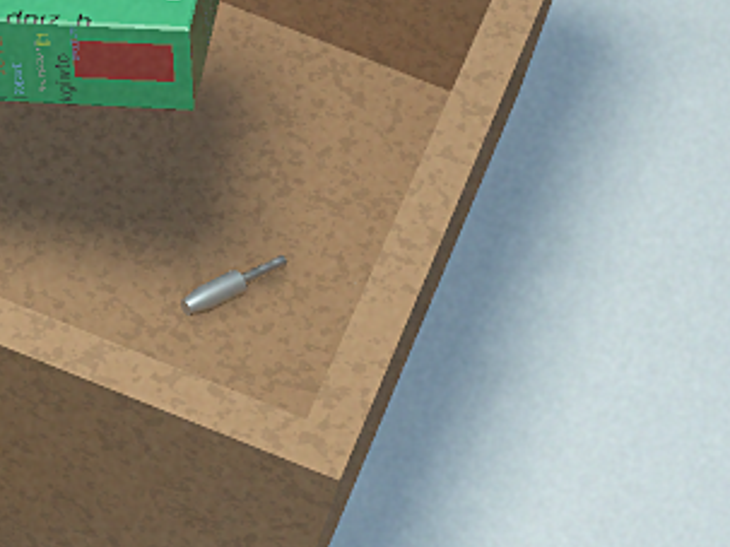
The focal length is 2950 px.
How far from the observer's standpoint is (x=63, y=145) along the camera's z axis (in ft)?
3.080

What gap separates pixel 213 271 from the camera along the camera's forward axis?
92.0cm

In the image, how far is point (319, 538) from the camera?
29.93 inches

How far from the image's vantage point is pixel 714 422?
927 mm

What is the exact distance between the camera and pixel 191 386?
748 mm

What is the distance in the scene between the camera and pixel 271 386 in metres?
0.898

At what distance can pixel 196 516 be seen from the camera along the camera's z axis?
771 mm
